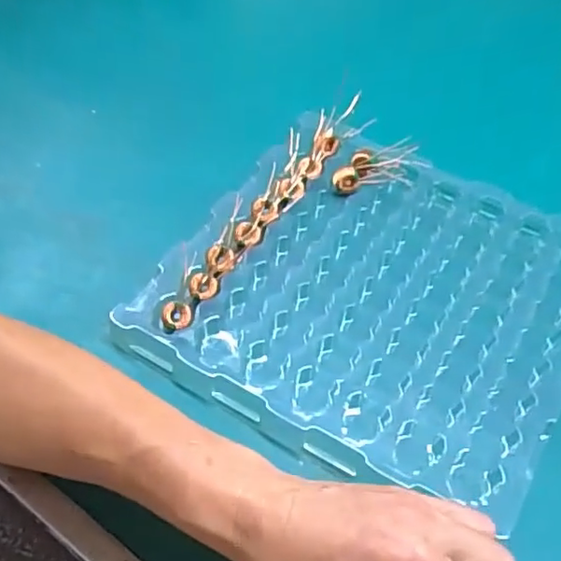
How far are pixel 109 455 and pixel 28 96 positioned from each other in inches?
18.65

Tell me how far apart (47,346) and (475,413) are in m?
0.274

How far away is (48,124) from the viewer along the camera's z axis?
61.9 centimetres

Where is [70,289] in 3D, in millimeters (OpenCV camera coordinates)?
(-160, 8, 453)

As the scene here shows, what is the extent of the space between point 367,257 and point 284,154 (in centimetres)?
13.0

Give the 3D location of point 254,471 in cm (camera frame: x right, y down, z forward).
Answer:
(-1.4, 9.7, 29.4)

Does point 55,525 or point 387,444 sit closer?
point 55,525

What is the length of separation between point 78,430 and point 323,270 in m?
0.237

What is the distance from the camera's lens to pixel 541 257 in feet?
1.626

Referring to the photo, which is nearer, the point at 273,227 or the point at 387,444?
the point at 387,444

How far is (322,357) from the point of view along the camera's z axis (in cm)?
42.3

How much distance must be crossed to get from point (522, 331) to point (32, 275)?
0.368m

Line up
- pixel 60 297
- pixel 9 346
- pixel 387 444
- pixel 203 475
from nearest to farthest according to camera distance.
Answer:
pixel 203 475, pixel 9 346, pixel 387 444, pixel 60 297

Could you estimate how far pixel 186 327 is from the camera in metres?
0.417

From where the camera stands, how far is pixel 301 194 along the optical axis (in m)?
0.516

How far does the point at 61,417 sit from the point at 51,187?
0.311 metres

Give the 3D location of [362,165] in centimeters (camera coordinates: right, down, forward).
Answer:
(6.6, -9.2, 53.0)

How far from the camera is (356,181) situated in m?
0.527

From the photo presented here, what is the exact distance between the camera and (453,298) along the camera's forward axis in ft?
1.503

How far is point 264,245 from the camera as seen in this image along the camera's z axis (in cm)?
47.2

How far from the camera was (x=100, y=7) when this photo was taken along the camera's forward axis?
79.3 cm

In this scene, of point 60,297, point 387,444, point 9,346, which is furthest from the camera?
point 60,297

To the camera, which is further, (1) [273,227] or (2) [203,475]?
(1) [273,227]
